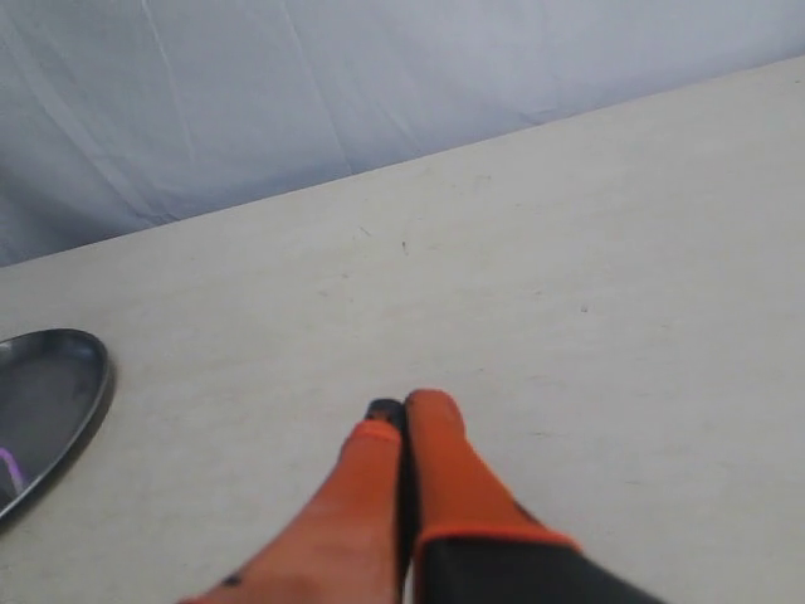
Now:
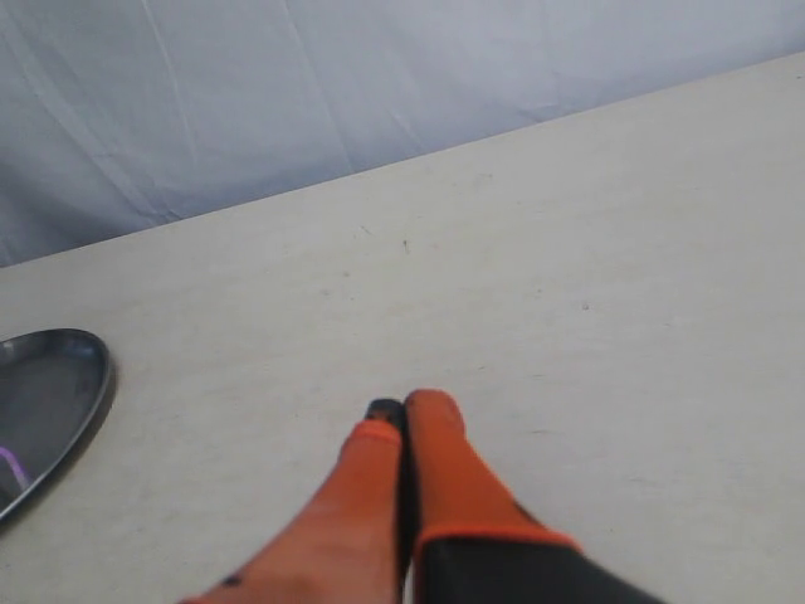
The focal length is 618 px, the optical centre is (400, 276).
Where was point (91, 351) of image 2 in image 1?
[89, 352]
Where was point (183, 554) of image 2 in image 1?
[182, 554]
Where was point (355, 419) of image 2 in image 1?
[355, 419]
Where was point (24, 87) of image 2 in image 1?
[23, 88]
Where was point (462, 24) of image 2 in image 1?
[461, 27]
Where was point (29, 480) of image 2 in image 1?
[27, 481]
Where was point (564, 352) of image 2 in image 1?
[563, 354]
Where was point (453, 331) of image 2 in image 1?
[452, 332]
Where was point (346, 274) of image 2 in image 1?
[345, 276]
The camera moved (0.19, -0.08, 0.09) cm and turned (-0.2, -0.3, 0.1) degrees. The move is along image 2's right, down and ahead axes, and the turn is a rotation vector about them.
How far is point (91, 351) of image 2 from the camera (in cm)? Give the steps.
In image 1: (89, 352)
Lens distortion: small
Without the rotation = (89, 352) rotated by (0.2, 0.3, -0.1) degrees = (93, 350)
Disparity in x = 93 - 91 = 2 px, too small to triangulate
Depth by eye ~ 52.0 cm
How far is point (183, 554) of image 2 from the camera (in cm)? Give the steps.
In image 1: (182, 554)
Lens distortion: small
Without the rotation = (182, 554) rotated by (0.2, 0.3, -0.1) degrees = (186, 551)
Disparity in x = 186 - 183 = 3 px, too small to triangulate
Depth by eye ~ 33.9 cm
